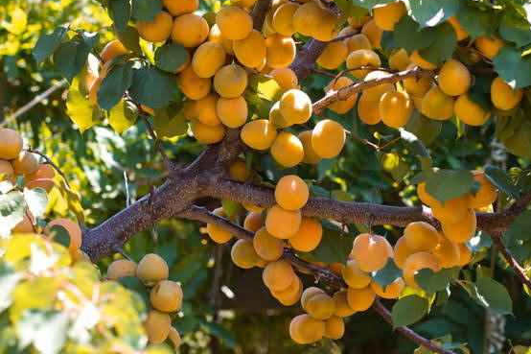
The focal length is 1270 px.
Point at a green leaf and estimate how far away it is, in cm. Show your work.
Position in the image: (449, 184)
Edge pixels: (426, 190), (473, 177)
Size in pixels = √((473 − 426)² + (190 − 177)²) = 49 px
Physical size ≈ 5.6 cm
Depth = focal length × physical size ÷ size in pixels = 1270 × 5.6 ÷ 49 = 145.1 cm
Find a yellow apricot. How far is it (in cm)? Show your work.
Position in the image: (470, 111)
Edge pixels: (455, 101), (484, 122)
Size in pixels = √((484 − 455)² + (122 − 101)²) = 36 px
Physical size ≈ 4.1 cm
Depth = focal length × physical size ÷ size in pixels = 1270 × 4.1 ÷ 36 = 144.6 cm
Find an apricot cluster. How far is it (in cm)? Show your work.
Position in the image: (157, 295)
Edge pixels: (138, 262), (178, 348)
Size in pixels = √((178 − 138)² + (348 − 262)²) = 95 px
Physical size ≈ 11.7 cm
Depth = focal length × physical size ÷ size in pixels = 1270 × 11.7 ÷ 95 = 156.4 cm
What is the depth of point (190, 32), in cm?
162.6
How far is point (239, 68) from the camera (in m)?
1.63
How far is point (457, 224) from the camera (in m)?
1.52
